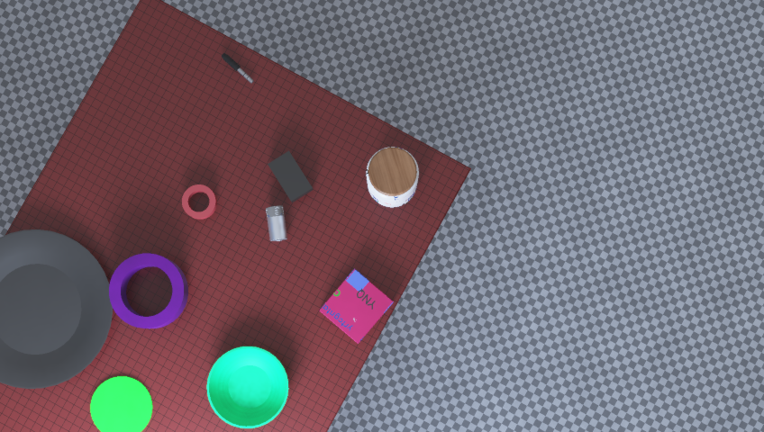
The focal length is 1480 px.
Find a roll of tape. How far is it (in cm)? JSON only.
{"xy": [188, 196], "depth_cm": 220.4}
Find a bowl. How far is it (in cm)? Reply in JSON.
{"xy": [247, 387], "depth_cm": 219.4}
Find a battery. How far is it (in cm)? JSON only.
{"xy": [276, 223], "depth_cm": 219.3}
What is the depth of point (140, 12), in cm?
224.8
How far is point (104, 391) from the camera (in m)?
2.194
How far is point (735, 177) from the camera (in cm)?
283.5
